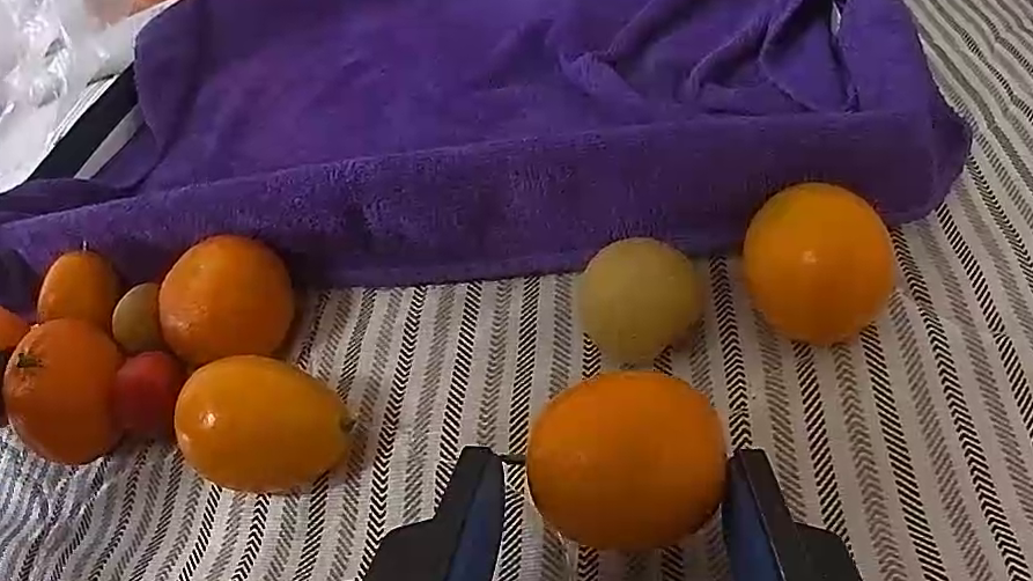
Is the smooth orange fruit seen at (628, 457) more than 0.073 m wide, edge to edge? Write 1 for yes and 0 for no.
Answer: 0
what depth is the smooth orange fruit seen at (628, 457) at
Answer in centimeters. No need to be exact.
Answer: 10
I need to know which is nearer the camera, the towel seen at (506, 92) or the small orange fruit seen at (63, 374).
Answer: small orange fruit
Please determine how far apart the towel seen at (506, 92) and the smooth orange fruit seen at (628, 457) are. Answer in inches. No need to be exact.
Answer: 7
